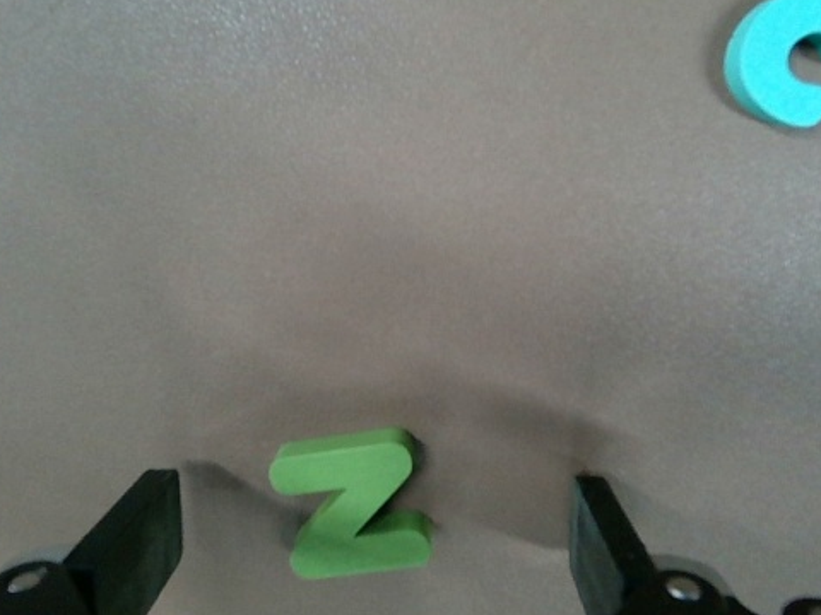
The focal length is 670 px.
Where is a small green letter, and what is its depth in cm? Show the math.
Pixel: (365, 467)
Edge pixels: (340, 437), (360, 572)
Span in the image = √((360 − 340)² + (572 − 437)²) = 136 px
Real span ≈ 3.0 cm
Depth = focal length × real span ÷ span in the image = 670 × 3.0 ÷ 136 = 14.8 cm
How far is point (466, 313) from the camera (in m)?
0.143
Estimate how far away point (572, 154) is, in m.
0.135
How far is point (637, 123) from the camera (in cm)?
13.3
